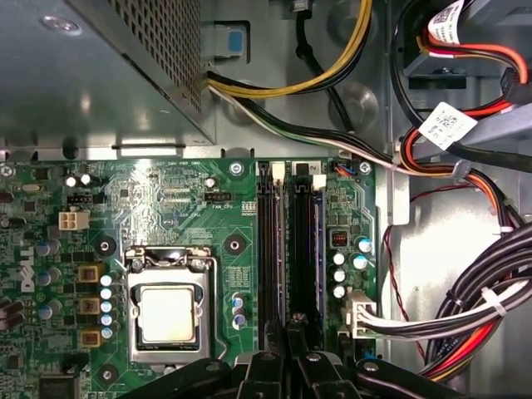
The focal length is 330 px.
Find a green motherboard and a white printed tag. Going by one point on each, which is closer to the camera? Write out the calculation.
Green motherboard: pixel (81, 224), depth ≈ 18.2 cm
White printed tag: pixel (445, 125), depth ≈ 11.3 cm
Depths: 11.3 < 18.2
Closer to the camera: white printed tag
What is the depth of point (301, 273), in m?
0.18
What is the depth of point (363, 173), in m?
0.19
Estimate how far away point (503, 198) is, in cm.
15.4
